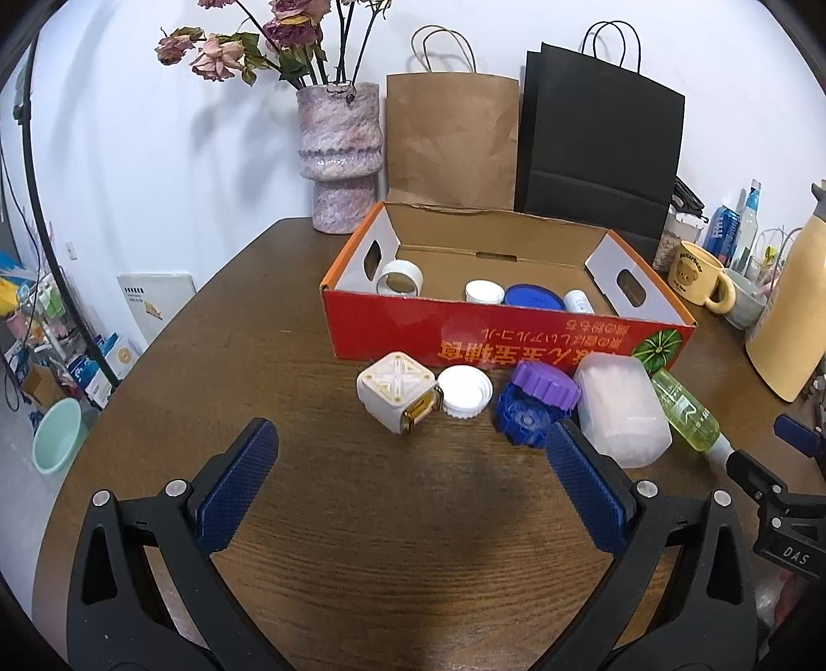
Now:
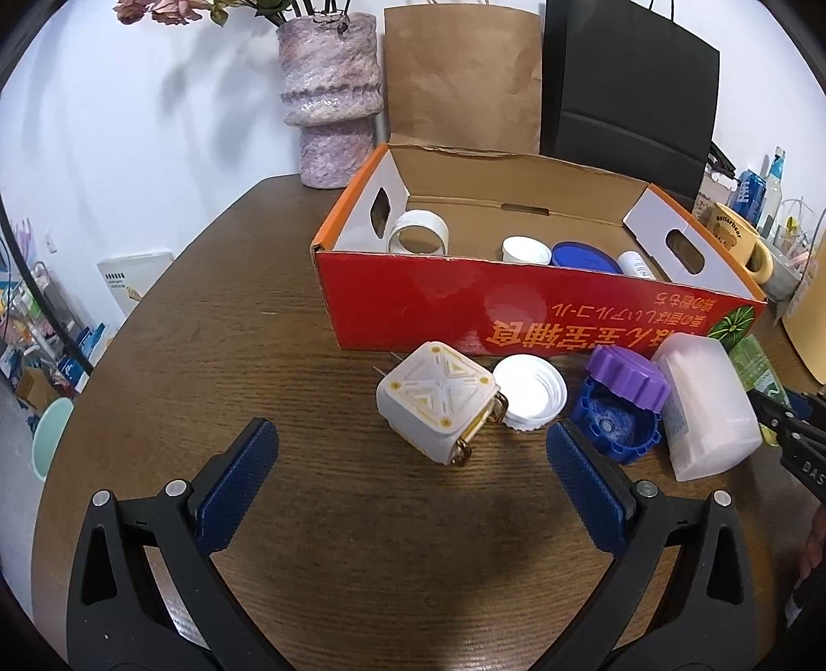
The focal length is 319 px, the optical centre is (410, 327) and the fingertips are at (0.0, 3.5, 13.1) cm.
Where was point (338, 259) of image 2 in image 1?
[338, 296]
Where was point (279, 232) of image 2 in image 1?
[293, 268]
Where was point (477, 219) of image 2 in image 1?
[450, 265]
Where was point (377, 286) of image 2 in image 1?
[363, 314]
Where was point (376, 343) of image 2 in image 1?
[361, 355]
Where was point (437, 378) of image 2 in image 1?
[395, 374]
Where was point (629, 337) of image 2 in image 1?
[551, 356]
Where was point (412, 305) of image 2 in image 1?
[387, 329]
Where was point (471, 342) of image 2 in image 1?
[429, 356]
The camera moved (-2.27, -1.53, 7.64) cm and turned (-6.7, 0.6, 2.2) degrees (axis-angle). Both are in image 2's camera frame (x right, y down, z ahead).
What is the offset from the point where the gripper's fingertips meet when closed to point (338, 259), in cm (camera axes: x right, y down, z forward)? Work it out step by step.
In image 1: (338, 296)
Lens distortion: small
With the camera's turn undone = (338, 296) rotated by (6.7, -0.6, -2.2) degrees = (331, 261)
Shift in x = 331 − 338 = -7 px, too small to triangulate
Depth ≈ 13.8 cm
Right of the camera ≈ -3.2 cm
Down from the camera ≈ -3.1 cm
Offset = (right, down, depth) − fingertips = (-3.2, -3.1, 13.8) − (0.0, 3.5, 13.1) = (-3.2, -6.6, 0.7) cm
Would closing now pinch that exact spot? no
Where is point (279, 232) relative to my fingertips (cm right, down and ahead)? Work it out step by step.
In image 1: (293, 268)
Lens distortion: small
With the camera's turn undone = (293, 268) rotated by (6.7, -0.6, -2.2) degrees = (283, 233)
Shift in x = 283 − 279 = 4 px, too small to triangulate
Depth ≈ 30.0 cm
Right of the camera ≈ -13.6 cm
Down from the camera ≈ -9.9 cm
Offset = (right, down, depth) − fingertips = (-13.6, -9.9, 30.0) − (0.0, 3.5, 13.1) = (-13.6, -13.4, 16.9) cm
Would closing now pinch that exact spot? no
